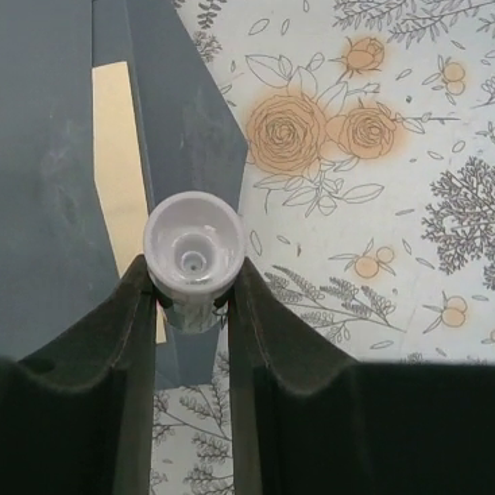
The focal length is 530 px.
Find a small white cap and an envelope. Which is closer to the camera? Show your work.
Small white cap: pixel (193, 232), depth ≈ 10.2 cm
Envelope: pixel (19, 54), depth ≈ 28.3 cm
Compare the depths: 10.2 < 28.3
Answer: small white cap
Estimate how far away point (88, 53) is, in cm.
27.9
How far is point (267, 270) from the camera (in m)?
0.265
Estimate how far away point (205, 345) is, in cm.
26.4
